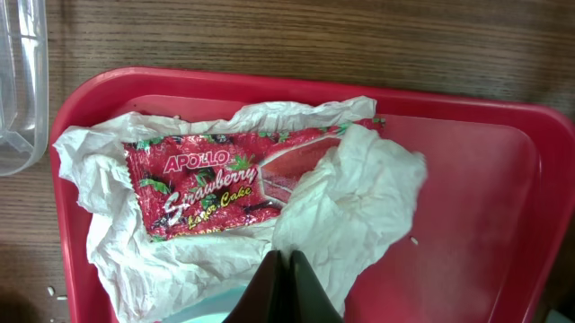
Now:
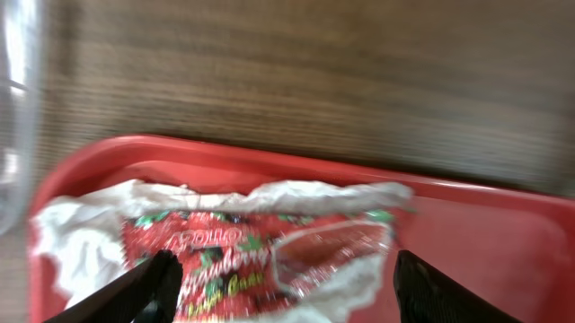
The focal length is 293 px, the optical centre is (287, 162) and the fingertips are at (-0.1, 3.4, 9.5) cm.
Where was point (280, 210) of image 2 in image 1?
[262, 130]
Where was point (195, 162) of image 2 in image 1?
[182, 93]
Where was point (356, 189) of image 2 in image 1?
[327, 106]
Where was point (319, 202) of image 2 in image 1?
[295, 120]
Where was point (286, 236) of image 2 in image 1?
[268, 154]
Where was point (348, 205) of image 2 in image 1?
[321, 121]
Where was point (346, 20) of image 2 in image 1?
out of view
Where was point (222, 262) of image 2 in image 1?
[215, 181]
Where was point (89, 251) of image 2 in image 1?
[101, 175]
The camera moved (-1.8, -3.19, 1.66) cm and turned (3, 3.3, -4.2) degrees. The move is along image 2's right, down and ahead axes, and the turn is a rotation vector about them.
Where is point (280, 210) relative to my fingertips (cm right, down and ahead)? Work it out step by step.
Match in image 1: (262, 130)
Lens distortion: small
With the camera's turn undone = (262, 130) rotated by (-3, -3.3, 4.2) degrees = (247, 143)
Parallax in y = 143 − 210 = -67 px
Pixels from centre = 143 − 162 = -19 px
Depth = (focal length × move down − pixels from centre × move ahead) / parallax = (293 × (-3.19) − (-19) × 1.66) / (-67) = (-934.67 − (-31.54)) / (-67) = -903.13 / (-67) = 13.5 cm
Right of the camera = (x − centre x) × depth / focal length = (280 − 287) × 13.5 / 293 = -0.3 cm
Down from the camera = (y − centre y) × depth / focal length = (210 − 162) × 13.5 / 293 = 2.2 cm
From the fingertips = (right, down, depth) − fingertips = (-0.3, 2.2, 13.5) − (-0.1, 3.4, 9.5) = (-0.2, -1.2, 4.0) cm
Between the fingers? no
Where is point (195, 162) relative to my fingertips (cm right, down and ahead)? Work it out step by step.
Match in image 1: (182, 93)
Lens distortion: small
With the camera's turn undone = (182, 93) rotated by (-3, -3.3, 4.2) degrees = (169, 100)
Parallax in y = 100 − 162 = -62 px
Pixels from centre = 100 − 162 = -62 px
Depth = (focal length × move down − pixels from centre × move ahead) / parallax = (293 × (-3.19) − (-62) × 1.66) / (-62) = (-934.67 − (-102.92)) / (-62) = -831.75 / (-62) = 13.4 cm
Right of the camera = (x − centre x) × depth / focal length = (195 − 287) × 13.4 / 293 = -4.2 cm
Down from the camera = (y − centre y) × depth / focal length = (162 − 162) × 13.4 / 293 = 0.0 cm
From the fingertips = (right, down, depth) − fingertips = (-4.2, 0.0, 13.4) − (-0.1, 3.4, 9.5) = (-4.1, -3.4, 3.9) cm
Between the fingers? no
